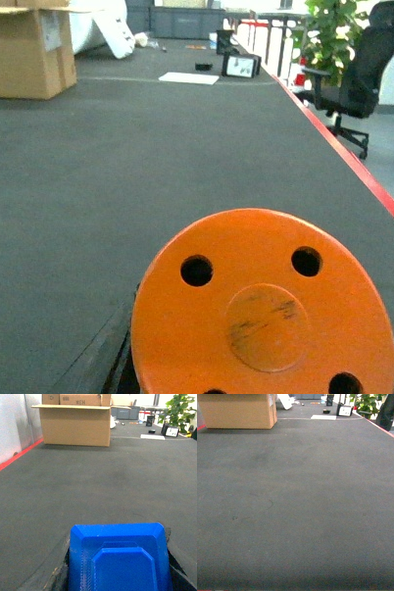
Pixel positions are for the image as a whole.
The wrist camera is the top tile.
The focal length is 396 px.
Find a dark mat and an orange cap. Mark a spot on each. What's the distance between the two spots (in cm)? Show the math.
Dark mat: at (14, 204), depth: about 61.6 cm
Orange cap: at (264, 326), depth: about 6.8 cm
Gap in the image plane: about 28.5 cm
Depth gap = 61.6 - 6.8 = 54.8 cm
Distance = sqrt(gap in the image plane^2 + depth gap^2) = sqrt(28.5^2 + 54.8^2) = 61.8 cm
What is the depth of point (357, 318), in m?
0.069
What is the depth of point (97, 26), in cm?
192.2
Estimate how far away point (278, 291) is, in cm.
7.0
